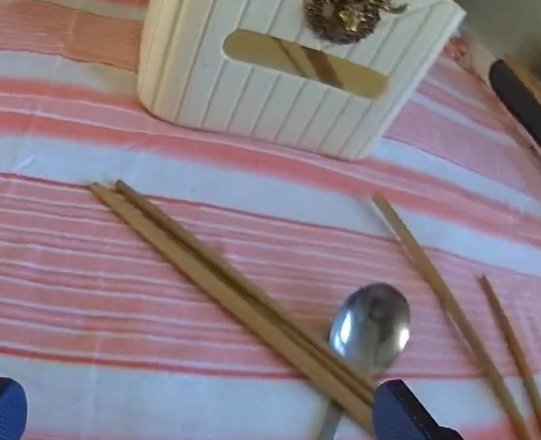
Input: Depth estimate for the spoon seen at column 363, row 338, please. [cm] Answer in a sentence.
Output: The camera is separated from the spoon seen at column 363, row 338 by 16.6 cm.
Input: Find the distance between point column 19, row 225 and the camera. [cm] Answer in a sentence.
Output: Seen from the camera, point column 19, row 225 lies at a depth of 14.6 cm.
Input: Which is farther away in this picture, point column 192, row 40 or point column 357, row 376? Answer in a sentence.
Output: For point column 192, row 40 versus point column 357, row 376, the deeper object is point column 192, row 40.
Input: Tell me how far into the scene point column 80, row 216 sits, measured from the camera. [cm] Answer in a sentence.
Output: Point column 80, row 216 has a depth from the camera of 16.1 cm.
Input: Work out how far point column 28, row 112 is from the camera's viewpoint. [cm] Answer in a sentence.
Output: Judging by eye, point column 28, row 112 is 18.5 cm from the camera.
